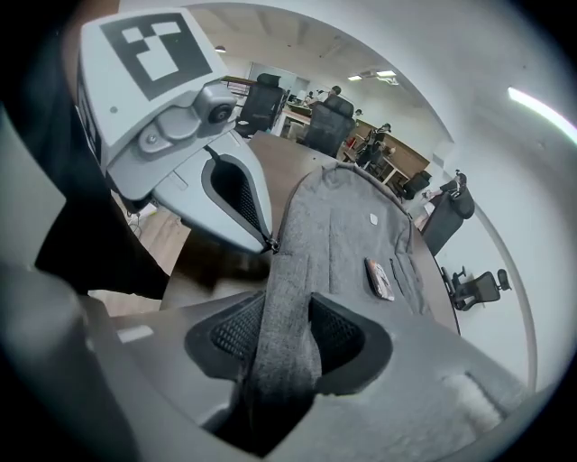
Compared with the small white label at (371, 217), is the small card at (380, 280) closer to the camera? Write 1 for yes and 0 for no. 1
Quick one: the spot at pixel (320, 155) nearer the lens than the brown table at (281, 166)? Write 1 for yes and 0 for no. 0
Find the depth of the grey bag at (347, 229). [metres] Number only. 0.206
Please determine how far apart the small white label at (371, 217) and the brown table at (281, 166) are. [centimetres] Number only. 25.4
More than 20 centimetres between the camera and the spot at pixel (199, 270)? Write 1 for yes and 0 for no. 0
